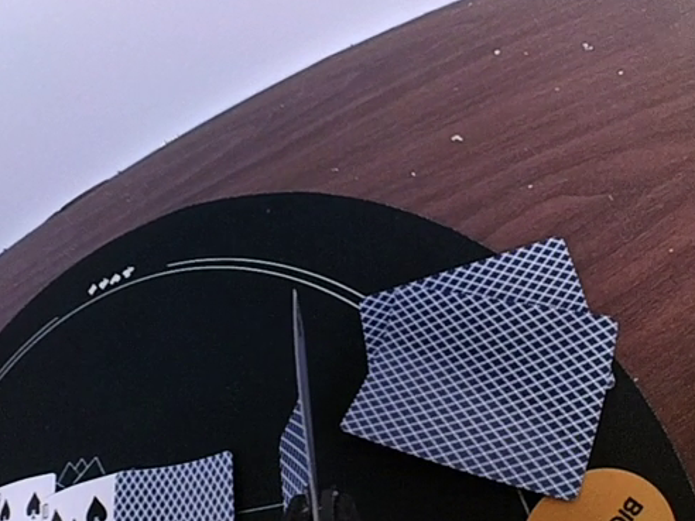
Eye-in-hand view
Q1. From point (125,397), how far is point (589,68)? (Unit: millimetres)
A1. 310

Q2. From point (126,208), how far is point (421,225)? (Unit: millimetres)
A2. 237

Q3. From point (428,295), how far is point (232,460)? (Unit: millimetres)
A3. 100

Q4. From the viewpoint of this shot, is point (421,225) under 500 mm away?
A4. Yes.

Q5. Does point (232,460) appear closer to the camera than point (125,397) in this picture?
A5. Yes.

